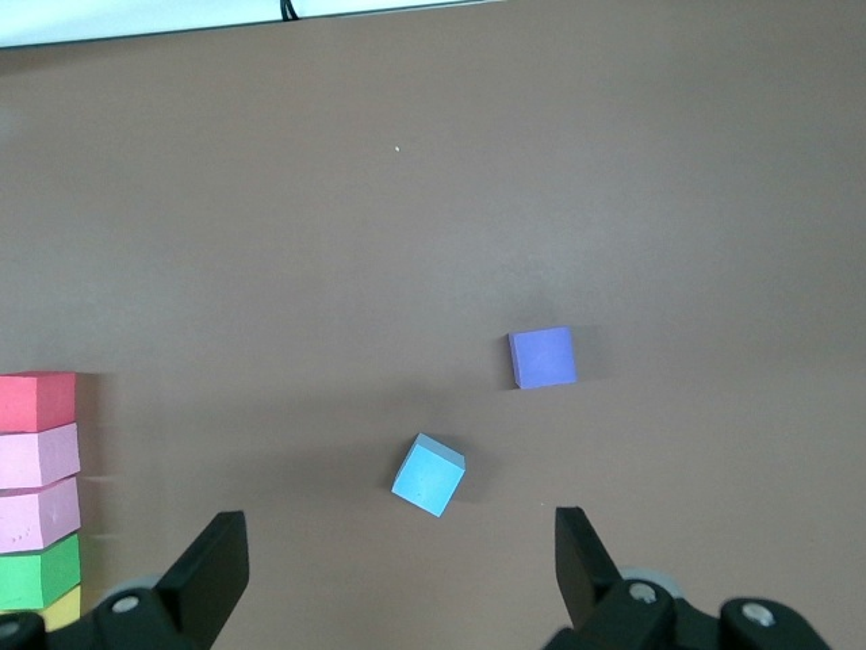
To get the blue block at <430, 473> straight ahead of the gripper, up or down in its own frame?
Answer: down
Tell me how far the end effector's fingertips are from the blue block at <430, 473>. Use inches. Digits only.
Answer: 16
